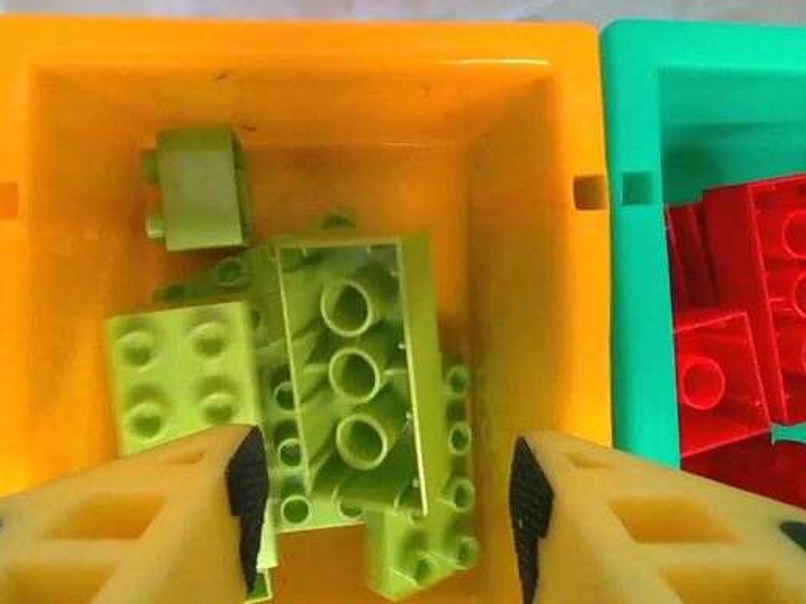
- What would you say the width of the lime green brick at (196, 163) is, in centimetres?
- 2.1cm.
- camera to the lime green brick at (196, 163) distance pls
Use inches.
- 6.2in.
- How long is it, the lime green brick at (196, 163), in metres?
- 0.031m.
